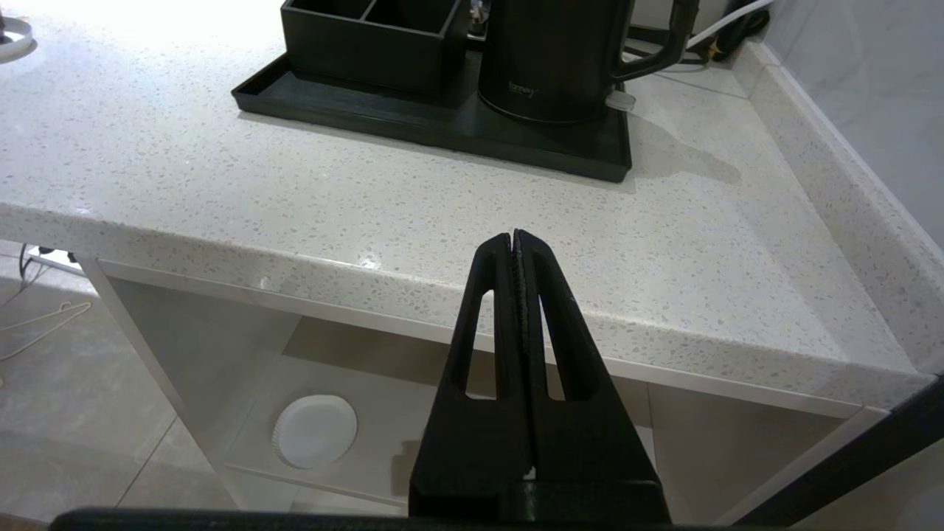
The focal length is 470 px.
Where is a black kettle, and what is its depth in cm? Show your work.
Pixel: (555, 65)
Opposite edges: (482, 61), (677, 61)
Apparent size = 677 − 482 = 195 px
Real size ≈ 17.9 cm
Depth = focal length × real size / apparent size = 470 × 17.9 / 195 = 43.1 cm
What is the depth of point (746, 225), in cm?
38.1
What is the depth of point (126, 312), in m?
0.38
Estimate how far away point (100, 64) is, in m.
0.46
